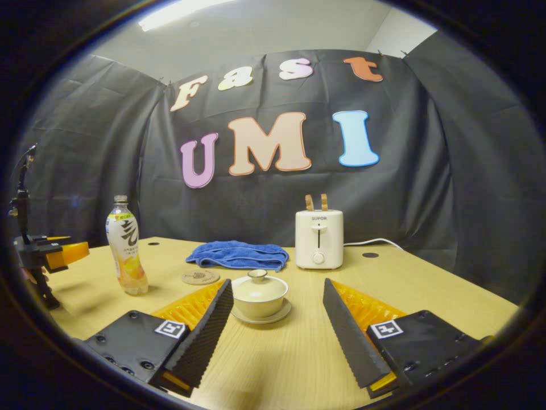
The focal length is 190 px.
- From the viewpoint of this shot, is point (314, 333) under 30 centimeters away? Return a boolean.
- true
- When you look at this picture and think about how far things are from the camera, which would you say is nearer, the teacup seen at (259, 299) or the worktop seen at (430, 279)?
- The teacup is closer.
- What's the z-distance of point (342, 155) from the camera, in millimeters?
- That's 714 millimeters.
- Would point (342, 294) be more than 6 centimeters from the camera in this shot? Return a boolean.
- true
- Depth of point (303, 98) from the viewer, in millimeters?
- That's 776 millimeters.
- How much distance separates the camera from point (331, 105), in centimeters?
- That's 74 centimeters.
